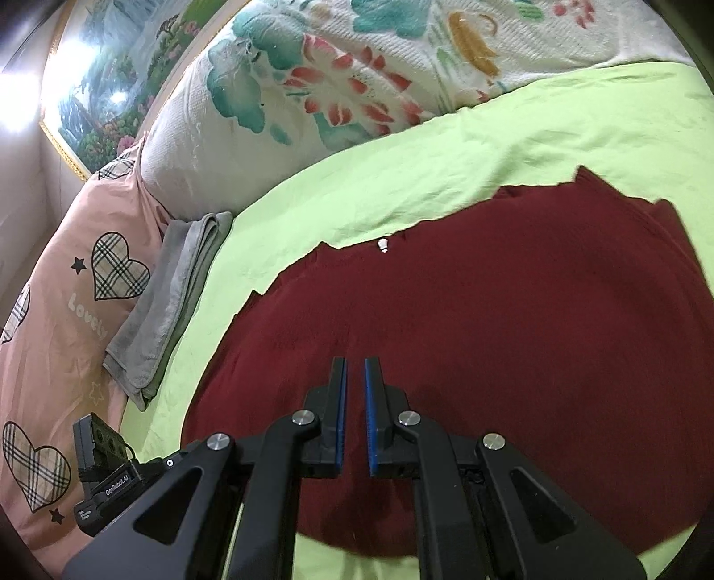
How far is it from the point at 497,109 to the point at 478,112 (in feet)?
0.10

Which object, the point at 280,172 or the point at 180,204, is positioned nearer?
the point at 280,172

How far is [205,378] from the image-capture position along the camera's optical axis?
281 millimetres

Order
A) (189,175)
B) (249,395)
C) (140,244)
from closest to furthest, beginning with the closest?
1. (249,395)
2. (189,175)
3. (140,244)

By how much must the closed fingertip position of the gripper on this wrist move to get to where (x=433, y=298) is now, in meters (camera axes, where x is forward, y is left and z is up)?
(0.045, -0.051, 0.032)

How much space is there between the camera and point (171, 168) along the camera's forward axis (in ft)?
1.72

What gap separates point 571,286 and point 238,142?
57.4cm

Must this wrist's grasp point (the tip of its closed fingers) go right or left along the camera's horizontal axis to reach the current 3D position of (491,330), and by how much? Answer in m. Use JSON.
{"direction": "right", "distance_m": 0.074}

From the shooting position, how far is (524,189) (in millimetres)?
192

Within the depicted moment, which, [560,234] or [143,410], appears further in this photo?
[143,410]

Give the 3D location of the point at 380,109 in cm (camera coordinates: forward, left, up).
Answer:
(37.6, -4.5, 30.1)

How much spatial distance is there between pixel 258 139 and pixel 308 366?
0.46 metres

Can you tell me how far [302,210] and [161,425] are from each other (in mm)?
445

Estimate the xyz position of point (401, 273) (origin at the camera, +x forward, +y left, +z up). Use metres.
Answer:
(0.203, -0.036, 0.014)

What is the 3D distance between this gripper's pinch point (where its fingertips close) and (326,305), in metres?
0.10

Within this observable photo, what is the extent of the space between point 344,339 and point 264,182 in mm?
469

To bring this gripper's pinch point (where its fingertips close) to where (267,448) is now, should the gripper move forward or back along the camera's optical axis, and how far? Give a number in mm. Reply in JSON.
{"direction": "back", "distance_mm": 69}

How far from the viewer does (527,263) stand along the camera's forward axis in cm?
14.6

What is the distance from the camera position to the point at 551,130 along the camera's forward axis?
200mm

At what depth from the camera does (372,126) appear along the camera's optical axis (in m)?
0.41

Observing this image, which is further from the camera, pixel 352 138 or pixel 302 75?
pixel 352 138

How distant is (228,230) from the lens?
0.59 m

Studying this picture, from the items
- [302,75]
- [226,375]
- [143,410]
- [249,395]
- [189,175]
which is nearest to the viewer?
[249,395]

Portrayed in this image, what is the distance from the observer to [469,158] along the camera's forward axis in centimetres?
27.1

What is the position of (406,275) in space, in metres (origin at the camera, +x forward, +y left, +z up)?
(0.198, -0.039, 0.012)

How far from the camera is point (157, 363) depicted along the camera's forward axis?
43.4 cm

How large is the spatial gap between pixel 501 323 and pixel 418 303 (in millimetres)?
59
